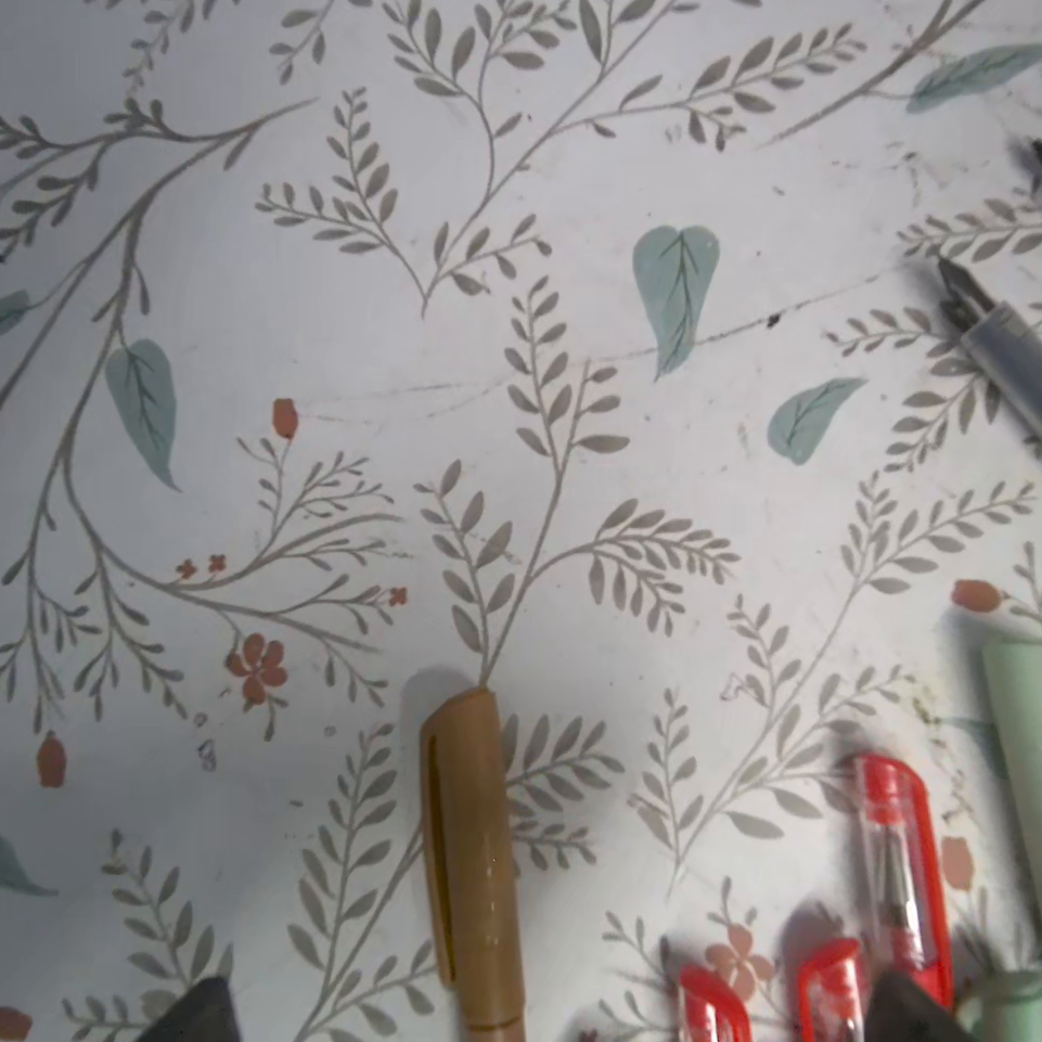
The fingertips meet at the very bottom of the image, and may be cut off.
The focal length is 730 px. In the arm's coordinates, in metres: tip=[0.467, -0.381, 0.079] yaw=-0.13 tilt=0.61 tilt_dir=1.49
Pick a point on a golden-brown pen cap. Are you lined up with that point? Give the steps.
Golden-brown pen cap: pixel (470, 857)
Spot straight below the gripper: (555, 904)
Offset right in the image: about -0.016 m
Offset up in the image: about 0.011 m
Image right, in the arm's axes = (cos(yaw), sin(yaw)) = (cos(-0.13), sin(-0.13)) = (0.992, -0.130)
Image up, in the arm's axes = (-sin(yaw), cos(yaw)) = (0.130, 0.992)
Move = offset right * image right + offset up * image up = -0.016 * (0.992, -0.130) + 0.011 * (0.130, 0.992) = (-0.014, 0.013) m
Goal = tip + move = (0.467, -0.381) + (-0.014, 0.013) = (0.453, -0.368) m
Distance to move = sqrt((-0.014)^2 + 0.013^2) = 0.019 m
Lined up (within 0.02 m)? 0.019 < 0.02, so yes
